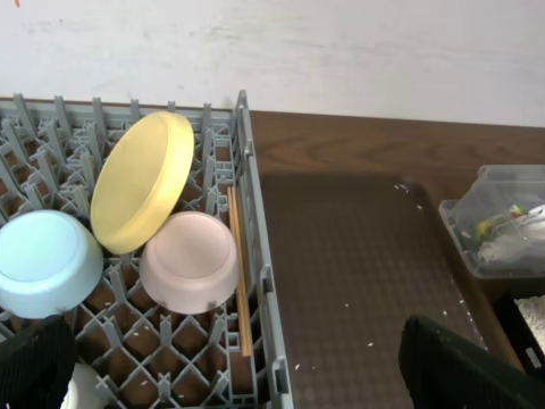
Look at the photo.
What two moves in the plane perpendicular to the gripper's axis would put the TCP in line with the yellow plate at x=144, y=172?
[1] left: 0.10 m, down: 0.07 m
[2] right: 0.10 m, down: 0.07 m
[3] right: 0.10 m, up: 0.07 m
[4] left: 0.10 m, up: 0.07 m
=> 1
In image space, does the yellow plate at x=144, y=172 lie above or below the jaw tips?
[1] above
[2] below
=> 1
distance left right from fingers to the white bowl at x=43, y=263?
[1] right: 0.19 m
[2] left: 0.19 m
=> 2
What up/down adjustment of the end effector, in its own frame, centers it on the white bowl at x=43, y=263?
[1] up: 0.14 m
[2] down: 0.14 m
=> 2
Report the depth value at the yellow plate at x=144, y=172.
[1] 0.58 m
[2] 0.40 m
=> 2
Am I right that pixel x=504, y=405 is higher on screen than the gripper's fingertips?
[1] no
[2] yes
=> 1
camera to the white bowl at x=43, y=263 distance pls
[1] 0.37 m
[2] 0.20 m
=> 1
